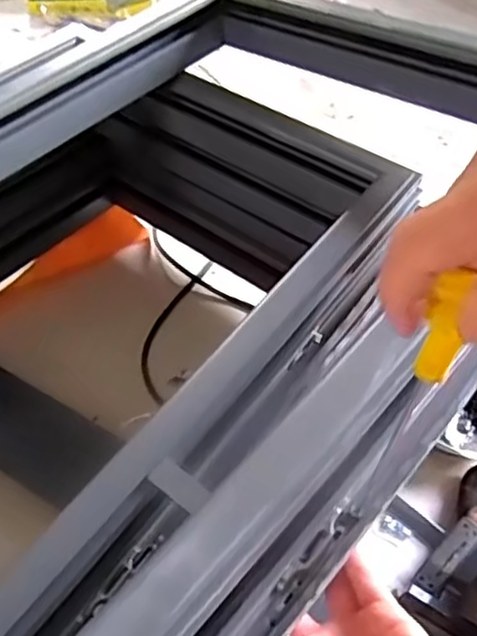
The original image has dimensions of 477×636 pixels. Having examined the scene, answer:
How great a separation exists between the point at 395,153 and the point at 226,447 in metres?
1.124

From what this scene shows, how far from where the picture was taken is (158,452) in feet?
1.610

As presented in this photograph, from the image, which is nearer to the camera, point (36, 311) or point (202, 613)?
point (202, 613)

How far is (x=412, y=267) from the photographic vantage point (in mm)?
214

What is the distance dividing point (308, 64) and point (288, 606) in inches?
25.33

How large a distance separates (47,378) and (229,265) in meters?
0.330

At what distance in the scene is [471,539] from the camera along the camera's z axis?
30.23 inches

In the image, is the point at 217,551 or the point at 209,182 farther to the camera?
the point at 209,182

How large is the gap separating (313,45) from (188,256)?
1.349ft

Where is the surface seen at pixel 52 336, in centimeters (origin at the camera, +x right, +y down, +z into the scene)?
(-27.1, 2.9, 94.9)

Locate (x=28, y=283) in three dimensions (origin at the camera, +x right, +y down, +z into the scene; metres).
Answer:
(-0.320, -0.051, 0.997)

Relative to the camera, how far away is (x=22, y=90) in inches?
27.38

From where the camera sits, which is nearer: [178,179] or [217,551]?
[217,551]

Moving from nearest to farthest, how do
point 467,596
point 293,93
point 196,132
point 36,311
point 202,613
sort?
point 202,613 < point 467,596 < point 196,132 < point 36,311 < point 293,93

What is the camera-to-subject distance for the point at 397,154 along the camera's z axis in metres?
1.514

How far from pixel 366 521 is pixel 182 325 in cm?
66.7

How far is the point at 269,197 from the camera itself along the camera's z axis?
34.82 inches

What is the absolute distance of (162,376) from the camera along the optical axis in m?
0.959

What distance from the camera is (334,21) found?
29.79 inches

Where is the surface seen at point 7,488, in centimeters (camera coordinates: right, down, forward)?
(-29.9, 22.1, 83.2)

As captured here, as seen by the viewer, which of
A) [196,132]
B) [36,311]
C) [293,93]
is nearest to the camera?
[196,132]

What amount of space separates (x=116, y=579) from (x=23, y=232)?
65.9 cm

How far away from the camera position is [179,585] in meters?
0.314
